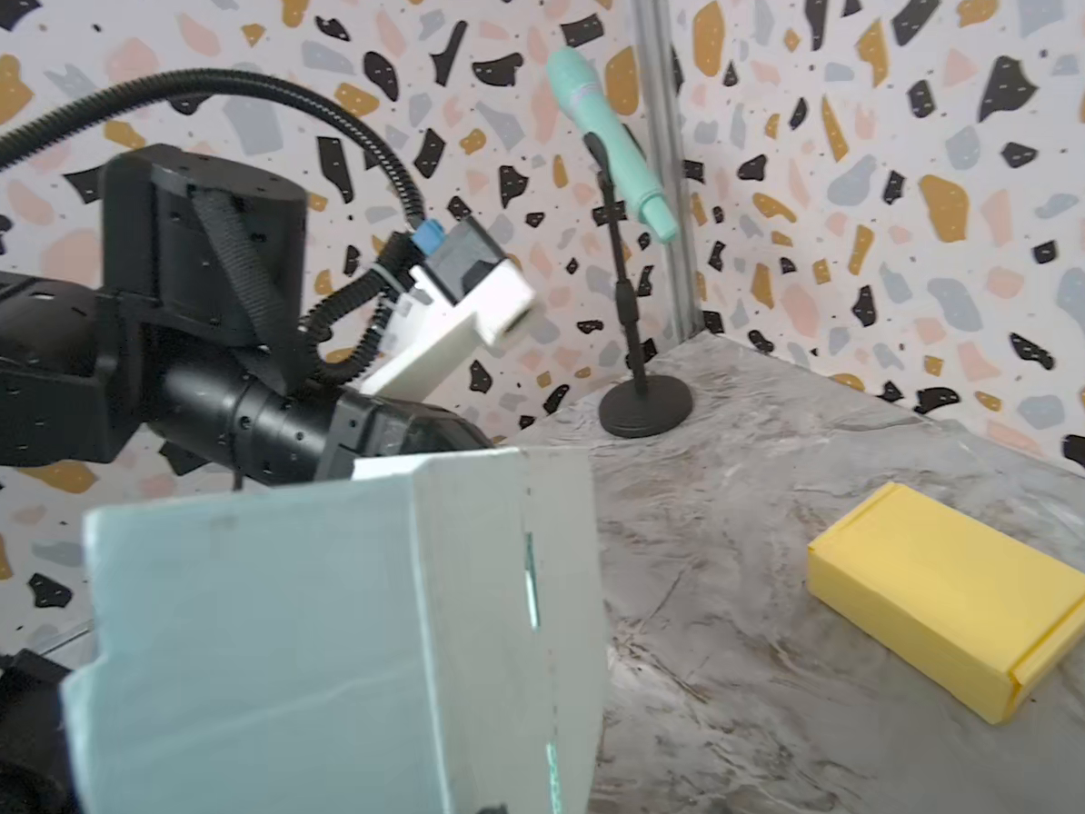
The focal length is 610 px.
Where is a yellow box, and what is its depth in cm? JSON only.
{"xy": [971, 602], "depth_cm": 39.4}
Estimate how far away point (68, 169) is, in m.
0.532
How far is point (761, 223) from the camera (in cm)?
73.2
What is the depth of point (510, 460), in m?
0.139
